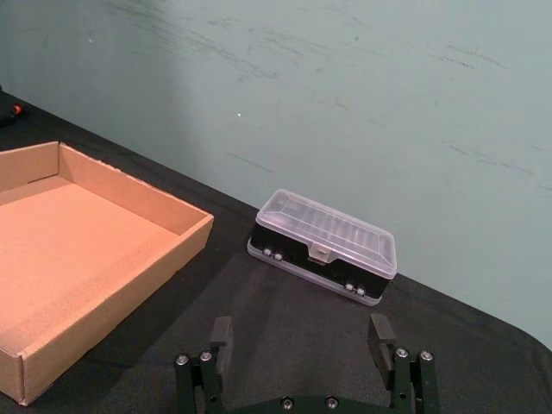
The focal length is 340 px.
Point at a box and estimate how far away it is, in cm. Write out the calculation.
Position in the image: (319, 243)
Edges: (256, 217), (394, 275)
Span in the image = sqrt((394 - 256)^2 + (275 - 217)^2) = 150 px
Physical span ≈ 15.3 cm
Distance = focal length * physical span / span in the image = 340 * 15.3 / 150 = 34.7 cm
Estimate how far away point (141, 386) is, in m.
0.213
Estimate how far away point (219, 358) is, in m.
0.135
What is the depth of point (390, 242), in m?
0.396
